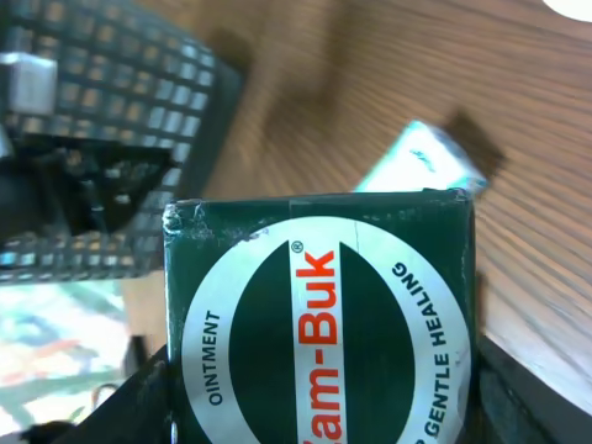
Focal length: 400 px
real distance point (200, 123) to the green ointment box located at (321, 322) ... 46.1cm
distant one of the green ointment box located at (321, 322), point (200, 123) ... Point (200, 123)
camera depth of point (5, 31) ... 35.2cm
